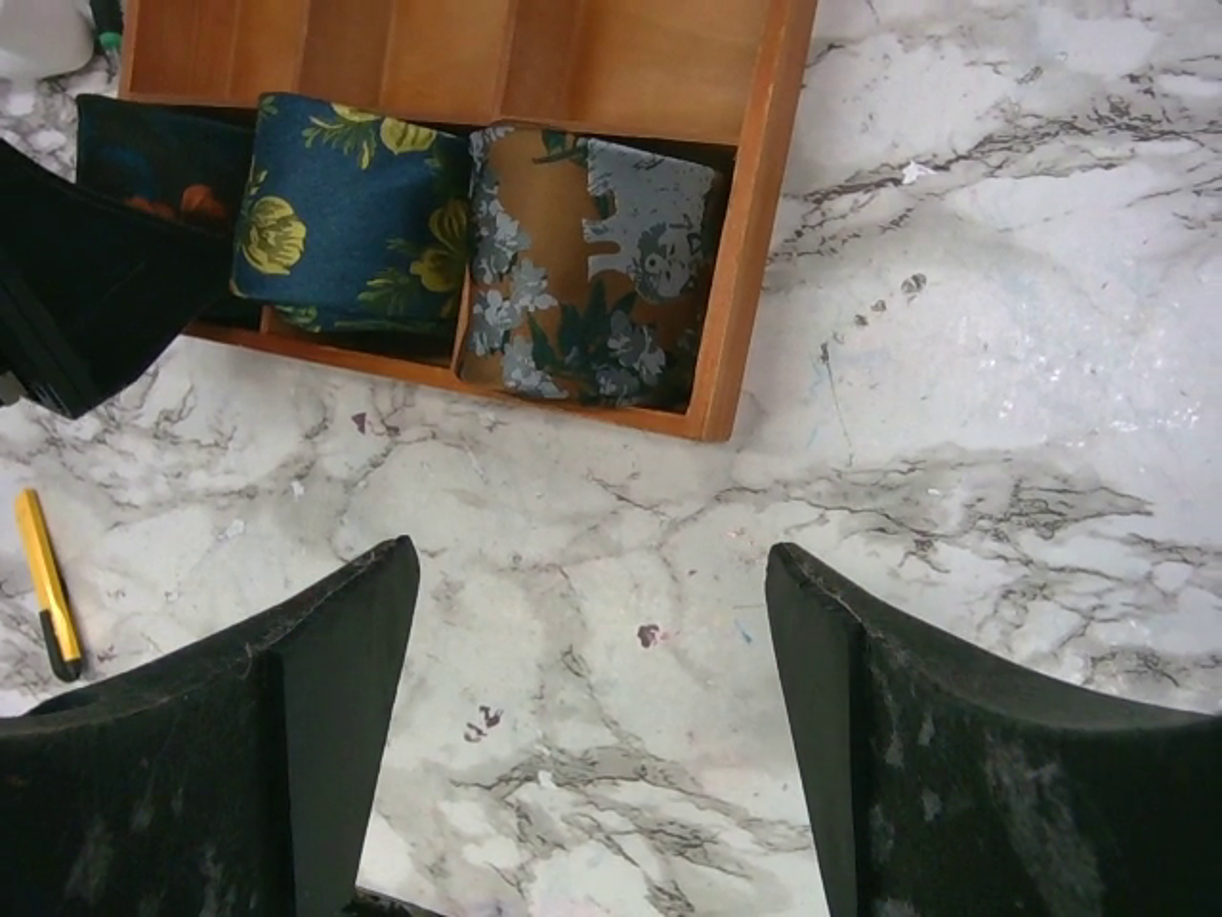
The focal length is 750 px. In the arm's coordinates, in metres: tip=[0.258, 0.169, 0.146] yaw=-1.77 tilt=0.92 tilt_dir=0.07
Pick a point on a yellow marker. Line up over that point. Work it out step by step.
Yellow marker: at (58, 616)
Where the gripper would land: (722, 517)
Offset right in the image ~ -0.340 m
Offset up in the image ~ -0.052 m
Image right, in the arm's axes = (cos(yaw), sin(yaw)) = (cos(-1.77), sin(-1.77)) = (-0.198, -0.980)
Image up, in the arm's axes = (-sin(yaw), cos(yaw)) = (0.980, -0.198)
Move = offset right * image right + offset up * image up = -0.340 * (-0.198, -0.980) + (-0.052) * (0.980, -0.198) = (0.016, 0.343) m
Goal = tip + move = (0.258, 0.169) + (0.016, 0.343) = (0.274, 0.512) m
Distance to move = sqrt(0.016**2 + 0.343**2) = 0.343 m
Lined up before moving (within 0.02 m)? 0.343 >= 0.02, so no
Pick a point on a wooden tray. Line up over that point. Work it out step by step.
Wooden tray: at (690, 71)
Where the gripper would land: (722, 517)
Offset right in the image ~ -0.006 m
Offset up in the image ~ 0.160 m
Image right, in the arm's axes = (cos(yaw), sin(yaw)) = (cos(-1.77), sin(-1.77)) = (-0.198, -0.980)
Image up, in the arm's axes = (-sin(yaw), cos(yaw)) = (0.980, -0.198)
Move = offset right * image right + offset up * image up = -0.006 * (-0.198, -0.980) + 0.160 * (0.980, -0.198) = (0.158, -0.026) m
Goal = tip + move = (0.258, 0.169) + (0.158, -0.026) = (0.416, 0.143) m
Distance to move = sqrt(0.158**2 + (-0.026)**2) = 0.160 m
Lined up before moving (within 0.02 m)? 0.160 >= 0.02, so no
